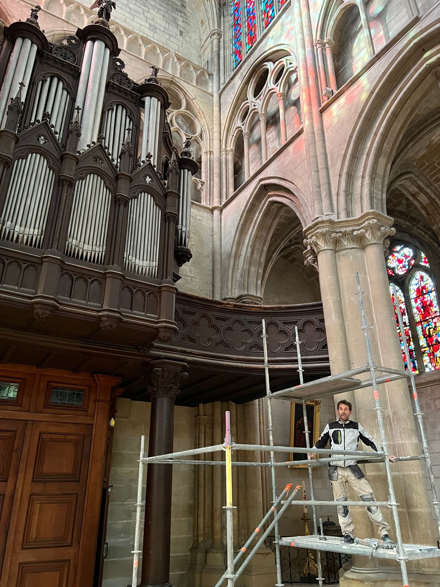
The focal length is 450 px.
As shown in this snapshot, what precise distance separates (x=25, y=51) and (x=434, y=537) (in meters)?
9.88

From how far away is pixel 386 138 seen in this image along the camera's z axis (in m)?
8.51

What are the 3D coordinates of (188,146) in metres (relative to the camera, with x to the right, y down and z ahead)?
(-0.69, -3.20, 9.73)

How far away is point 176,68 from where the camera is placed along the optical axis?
15.3 m

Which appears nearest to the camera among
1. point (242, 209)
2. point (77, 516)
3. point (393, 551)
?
point (393, 551)

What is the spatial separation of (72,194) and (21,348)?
251 cm

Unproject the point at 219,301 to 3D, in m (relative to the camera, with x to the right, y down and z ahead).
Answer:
(-0.01, 0.15, 8.34)

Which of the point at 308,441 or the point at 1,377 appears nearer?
the point at 308,441

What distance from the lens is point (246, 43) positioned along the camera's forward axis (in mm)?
15188

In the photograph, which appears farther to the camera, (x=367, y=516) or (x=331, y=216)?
(x=331, y=216)

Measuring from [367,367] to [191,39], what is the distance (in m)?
15.8

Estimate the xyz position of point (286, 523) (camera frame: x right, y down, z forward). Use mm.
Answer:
(1692, 5898, 11500)

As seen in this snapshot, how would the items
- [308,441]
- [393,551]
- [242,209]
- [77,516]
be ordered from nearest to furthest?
[393,551] < [308,441] < [77,516] < [242,209]

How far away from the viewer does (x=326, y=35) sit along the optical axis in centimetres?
1065

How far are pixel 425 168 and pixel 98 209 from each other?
8.75 meters

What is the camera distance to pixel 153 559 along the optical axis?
630cm

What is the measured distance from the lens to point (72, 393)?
323 inches

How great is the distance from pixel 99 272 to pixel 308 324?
4.21 metres

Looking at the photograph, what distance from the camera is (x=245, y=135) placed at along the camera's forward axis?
13656 millimetres

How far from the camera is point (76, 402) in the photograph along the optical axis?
8.15m

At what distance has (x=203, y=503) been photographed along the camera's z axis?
1012 cm

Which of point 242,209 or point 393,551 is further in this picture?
point 242,209

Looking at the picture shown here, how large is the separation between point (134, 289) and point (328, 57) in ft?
24.8
